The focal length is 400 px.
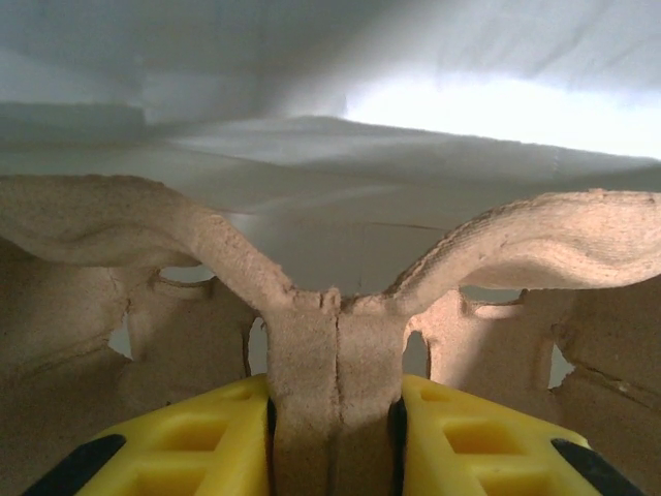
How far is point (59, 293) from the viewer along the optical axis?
4.13 inches

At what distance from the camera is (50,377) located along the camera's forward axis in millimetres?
108

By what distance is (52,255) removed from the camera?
83mm

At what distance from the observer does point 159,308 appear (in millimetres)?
110

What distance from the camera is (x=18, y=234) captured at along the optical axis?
0.259ft

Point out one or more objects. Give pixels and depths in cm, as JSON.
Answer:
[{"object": "moulded pulp cup carrier", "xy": [320, 351], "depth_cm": 6.9}]

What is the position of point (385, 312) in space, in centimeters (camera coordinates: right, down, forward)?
(0.9, 1.1, 6.9)

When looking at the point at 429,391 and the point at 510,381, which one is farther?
the point at 510,381

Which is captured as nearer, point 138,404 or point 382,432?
point 382,432

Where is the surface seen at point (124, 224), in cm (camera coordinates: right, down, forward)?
(-3.8, -0.4, 7.5)

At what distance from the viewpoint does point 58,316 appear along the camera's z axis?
10.6cm

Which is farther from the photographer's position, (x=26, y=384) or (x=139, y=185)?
(x=26, y=384)

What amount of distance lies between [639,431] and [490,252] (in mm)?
85

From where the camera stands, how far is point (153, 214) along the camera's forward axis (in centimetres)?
7.0

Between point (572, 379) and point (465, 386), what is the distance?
38 millimetres

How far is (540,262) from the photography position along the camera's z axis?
0.08m

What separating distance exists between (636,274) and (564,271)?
0.02m

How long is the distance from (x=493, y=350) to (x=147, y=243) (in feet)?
0.31
